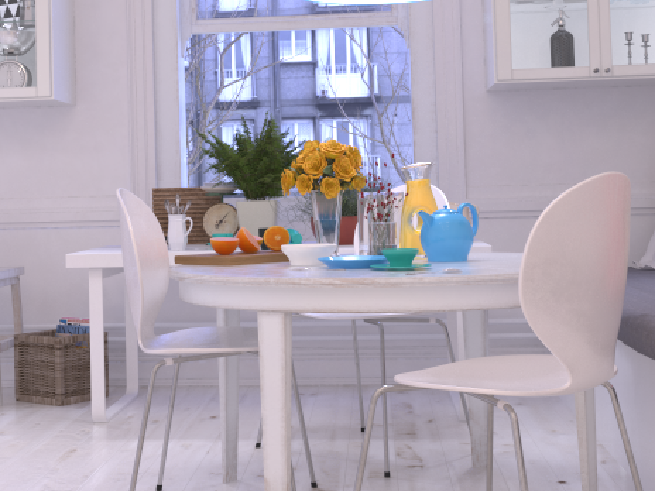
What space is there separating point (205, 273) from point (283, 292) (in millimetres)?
286

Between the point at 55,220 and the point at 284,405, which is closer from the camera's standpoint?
the point at 284,405

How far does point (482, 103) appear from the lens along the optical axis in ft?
17.7

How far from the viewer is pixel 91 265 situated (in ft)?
14.7

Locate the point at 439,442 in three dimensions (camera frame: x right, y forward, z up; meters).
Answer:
(0.36, 4.17, -0.63)

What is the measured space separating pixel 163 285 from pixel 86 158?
2.21 metres

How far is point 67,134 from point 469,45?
5.92ft

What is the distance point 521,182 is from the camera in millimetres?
5419

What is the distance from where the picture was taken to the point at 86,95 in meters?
5.47

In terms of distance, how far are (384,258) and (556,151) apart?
250cm

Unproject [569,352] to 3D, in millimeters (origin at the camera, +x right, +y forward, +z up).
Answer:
(447, 2402, -195)

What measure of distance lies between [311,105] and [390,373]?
368 cm

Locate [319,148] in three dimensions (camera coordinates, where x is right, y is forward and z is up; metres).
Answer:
(-0.02, 3.57, 0.28)

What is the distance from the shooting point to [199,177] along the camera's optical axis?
8.82 metres

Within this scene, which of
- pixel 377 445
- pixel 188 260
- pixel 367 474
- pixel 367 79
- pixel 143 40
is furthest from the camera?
pixel 367 79

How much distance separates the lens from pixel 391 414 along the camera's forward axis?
4.70 m

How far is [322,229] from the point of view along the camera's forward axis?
355 cm

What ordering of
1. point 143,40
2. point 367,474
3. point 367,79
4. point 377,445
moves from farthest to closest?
point 367,79, point 143,40, point 377,445, point 367,474

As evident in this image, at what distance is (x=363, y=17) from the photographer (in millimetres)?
5547

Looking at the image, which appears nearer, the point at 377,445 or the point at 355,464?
the point at 355,464

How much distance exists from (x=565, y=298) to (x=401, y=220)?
1166mm

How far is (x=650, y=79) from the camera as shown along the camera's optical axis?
5.09 metres
